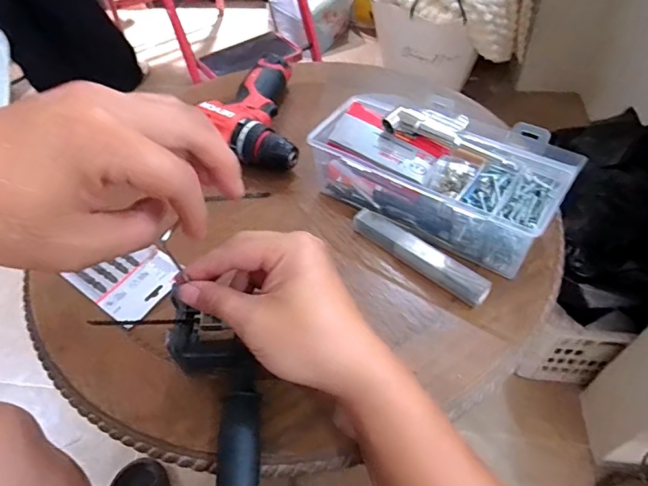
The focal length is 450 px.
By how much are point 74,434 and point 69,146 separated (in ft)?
3.10

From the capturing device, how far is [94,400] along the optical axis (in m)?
0.38

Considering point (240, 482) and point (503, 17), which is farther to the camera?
point (503, 17)

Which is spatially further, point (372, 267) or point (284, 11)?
point (284, 11)

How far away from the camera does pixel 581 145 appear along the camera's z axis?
36.33 inches

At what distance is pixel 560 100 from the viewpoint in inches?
55.69

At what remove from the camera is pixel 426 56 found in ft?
4.31

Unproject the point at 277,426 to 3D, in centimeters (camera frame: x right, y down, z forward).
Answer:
(-3.7, 14.3, 34.9)

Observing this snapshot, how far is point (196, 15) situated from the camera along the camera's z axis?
210.0cm

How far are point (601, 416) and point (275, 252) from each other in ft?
2.65

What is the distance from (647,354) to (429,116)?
525mm

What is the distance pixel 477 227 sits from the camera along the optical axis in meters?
0.41

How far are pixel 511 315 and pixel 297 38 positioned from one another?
5.211 ft

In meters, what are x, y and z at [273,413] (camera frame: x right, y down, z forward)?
(-0.040, 0.135, 0.355)

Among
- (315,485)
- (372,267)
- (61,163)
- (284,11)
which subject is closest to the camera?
(61,163)

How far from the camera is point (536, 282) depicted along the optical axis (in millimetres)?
415

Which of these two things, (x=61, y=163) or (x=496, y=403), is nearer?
(x=61, y=163)

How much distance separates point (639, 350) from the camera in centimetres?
69.3

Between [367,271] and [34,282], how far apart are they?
0.34m

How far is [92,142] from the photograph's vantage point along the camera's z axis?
18.7cm

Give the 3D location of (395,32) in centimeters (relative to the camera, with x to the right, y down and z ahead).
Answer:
(20.9, -61.7, 131.0)

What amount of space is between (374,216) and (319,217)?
0.06 m

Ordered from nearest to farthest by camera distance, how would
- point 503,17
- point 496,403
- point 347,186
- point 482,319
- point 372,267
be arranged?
point 482,319 < point 372,267 < point 347,186 < point 496,403 < point 503,17
